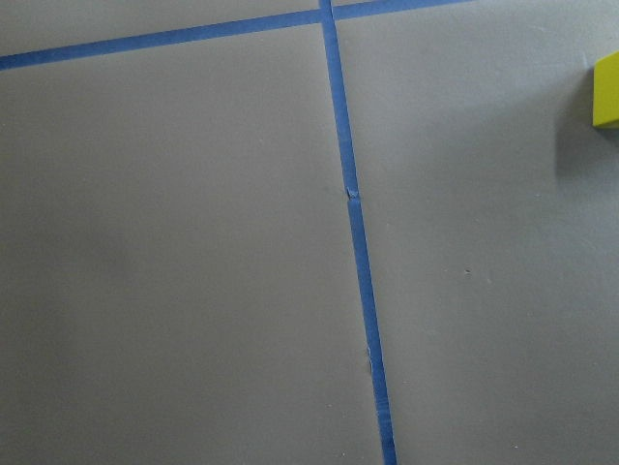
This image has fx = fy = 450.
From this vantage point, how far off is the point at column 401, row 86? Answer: It's about 0.335 m away.
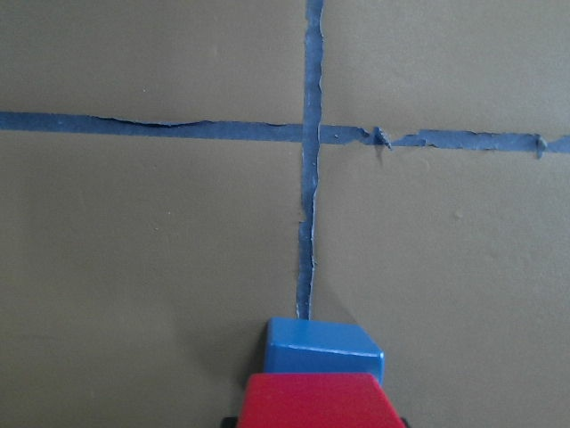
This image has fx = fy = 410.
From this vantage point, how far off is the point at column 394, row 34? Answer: It's about 0.226 m away.
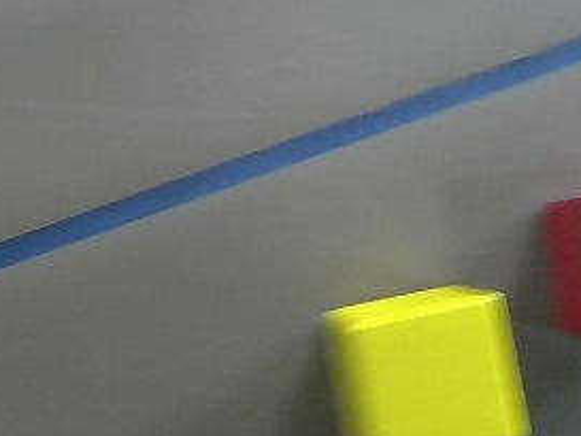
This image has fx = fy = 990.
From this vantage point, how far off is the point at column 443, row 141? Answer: It's about 0.395 m away.
